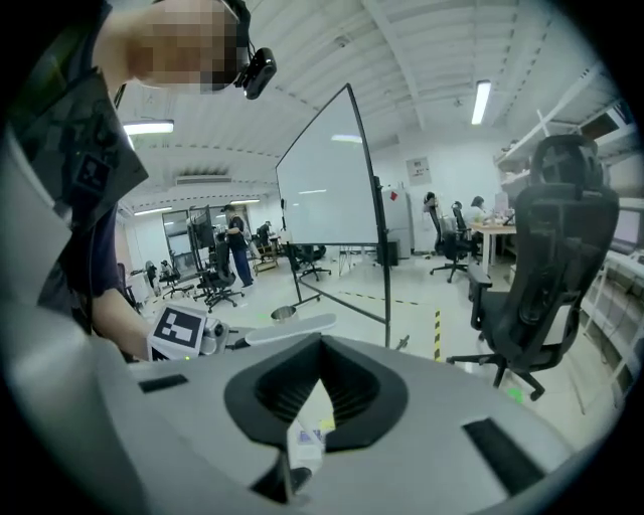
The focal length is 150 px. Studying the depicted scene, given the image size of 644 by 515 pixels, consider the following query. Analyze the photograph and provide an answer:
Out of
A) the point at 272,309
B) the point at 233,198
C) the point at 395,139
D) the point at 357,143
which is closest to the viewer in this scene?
the point at 357,143

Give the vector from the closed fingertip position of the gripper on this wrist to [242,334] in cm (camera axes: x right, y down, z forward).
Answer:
(-11.7, 7.4, 10.3)

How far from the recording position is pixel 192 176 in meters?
2.705

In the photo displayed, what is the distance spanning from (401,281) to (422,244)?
1521 mm

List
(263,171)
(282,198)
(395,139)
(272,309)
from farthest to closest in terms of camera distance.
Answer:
1. (263,171)
2. (395,139)
3. (272,309)
4. (282,198)

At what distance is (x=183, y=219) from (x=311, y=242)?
5486mm

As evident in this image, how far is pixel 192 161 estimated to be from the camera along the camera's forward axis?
2.371m

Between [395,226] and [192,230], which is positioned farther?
[395,226]

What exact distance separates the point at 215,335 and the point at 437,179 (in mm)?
3816

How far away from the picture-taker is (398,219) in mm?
2904

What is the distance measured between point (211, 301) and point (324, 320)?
9.656ft

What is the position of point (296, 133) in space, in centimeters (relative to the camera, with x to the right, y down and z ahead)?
(-47.7, -243.2, 254.6)

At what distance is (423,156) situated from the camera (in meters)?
2.505

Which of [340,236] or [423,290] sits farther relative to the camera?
[423,290]

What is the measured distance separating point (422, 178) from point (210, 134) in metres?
4.127

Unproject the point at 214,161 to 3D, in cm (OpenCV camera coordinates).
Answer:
(-239.2, -212.1, 271.9)

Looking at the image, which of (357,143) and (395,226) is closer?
(357,143)

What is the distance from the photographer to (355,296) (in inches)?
76.57

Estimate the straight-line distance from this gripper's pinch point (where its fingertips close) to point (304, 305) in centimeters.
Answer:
194.6

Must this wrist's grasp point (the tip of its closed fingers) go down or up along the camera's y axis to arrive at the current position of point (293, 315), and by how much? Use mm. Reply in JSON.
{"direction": "down", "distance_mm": 457}

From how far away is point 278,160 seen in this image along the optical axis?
346.1 centimetres

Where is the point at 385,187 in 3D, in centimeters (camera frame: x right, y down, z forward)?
(151.8, -155.4, 318.7)

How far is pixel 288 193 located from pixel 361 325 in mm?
1466

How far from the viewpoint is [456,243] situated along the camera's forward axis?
1.544 metres

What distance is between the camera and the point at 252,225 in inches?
189.02

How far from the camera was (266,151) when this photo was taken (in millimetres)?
3003

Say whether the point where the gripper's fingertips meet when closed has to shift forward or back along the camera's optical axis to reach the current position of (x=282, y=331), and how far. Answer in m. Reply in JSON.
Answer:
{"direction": "forward", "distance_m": 0.082}
